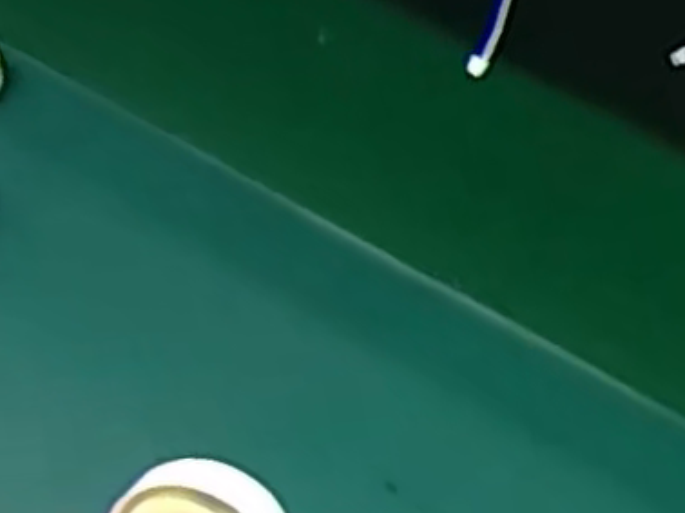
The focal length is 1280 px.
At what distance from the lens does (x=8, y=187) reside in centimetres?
60.8

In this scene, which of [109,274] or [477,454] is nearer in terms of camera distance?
[477,454]

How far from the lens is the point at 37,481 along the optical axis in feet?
1.784

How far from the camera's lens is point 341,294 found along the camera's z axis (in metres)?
0.564

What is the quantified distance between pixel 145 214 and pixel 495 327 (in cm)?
17.1

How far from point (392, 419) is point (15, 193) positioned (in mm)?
210

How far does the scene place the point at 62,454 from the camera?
0.549 metres

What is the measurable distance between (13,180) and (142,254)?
0.240 ft

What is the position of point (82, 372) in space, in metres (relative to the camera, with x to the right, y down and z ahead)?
(-0.112, 0.051, 0.564)

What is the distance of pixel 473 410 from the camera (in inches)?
20.71

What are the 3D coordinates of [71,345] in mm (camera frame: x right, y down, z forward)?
(-118, 39, 570)

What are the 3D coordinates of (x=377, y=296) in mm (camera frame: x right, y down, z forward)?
(16, 17, 560)

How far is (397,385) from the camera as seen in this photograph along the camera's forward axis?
0.538 m

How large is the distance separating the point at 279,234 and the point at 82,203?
0.310 ft

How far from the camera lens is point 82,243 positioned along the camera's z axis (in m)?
0.593

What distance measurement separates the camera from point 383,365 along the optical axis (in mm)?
545

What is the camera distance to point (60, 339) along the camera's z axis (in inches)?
22.50

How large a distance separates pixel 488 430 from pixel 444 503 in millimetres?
35

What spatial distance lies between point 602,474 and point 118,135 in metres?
0.279
